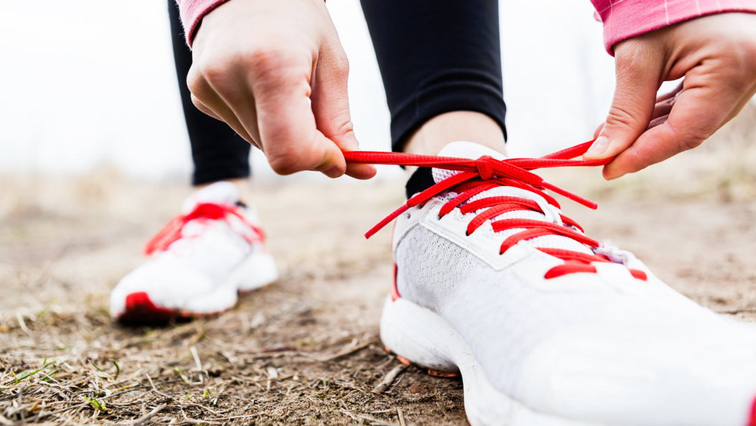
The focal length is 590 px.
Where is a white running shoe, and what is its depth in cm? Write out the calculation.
Pixel: (196, 262)
Endpoints: (114, 319), (256, 218)
Span in the image = √((256 − 114)² + (319 − 218)²) = 174 px
Actual span ≈ 17.0 cm
Depth = focal length × actual span / span in the image = 590 × 17.0 / 174 = 57.6 cm
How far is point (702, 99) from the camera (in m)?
0.322
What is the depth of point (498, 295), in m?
0.314
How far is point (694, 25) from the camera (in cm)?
32.0
